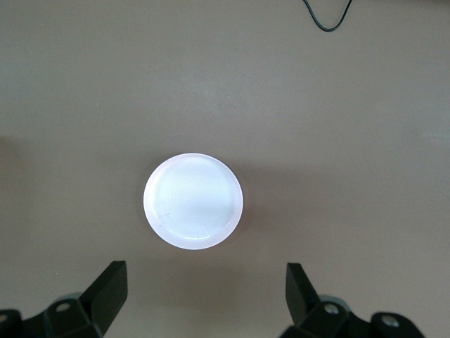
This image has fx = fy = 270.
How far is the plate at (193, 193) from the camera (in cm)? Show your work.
Actual span ≈ 18.4 cm
Edges: (143, 201), (242, 201)
Apparent span = 242 − 143 = 99 px
Depth = focal length × actual span ÷ apparent span = 270 × 18.4 ÷ 99 = 50.2 cm
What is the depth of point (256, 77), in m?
0.487
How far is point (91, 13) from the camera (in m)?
0.468
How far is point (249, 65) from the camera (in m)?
0.484
